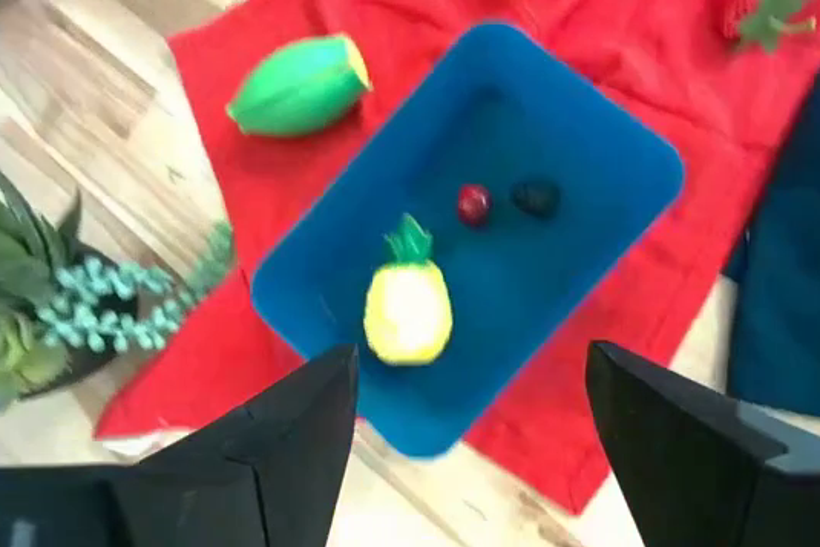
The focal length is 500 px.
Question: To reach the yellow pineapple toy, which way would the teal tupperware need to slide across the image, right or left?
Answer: left

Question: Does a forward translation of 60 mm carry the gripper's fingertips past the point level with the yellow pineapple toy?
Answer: No

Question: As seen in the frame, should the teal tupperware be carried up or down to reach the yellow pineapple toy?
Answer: down

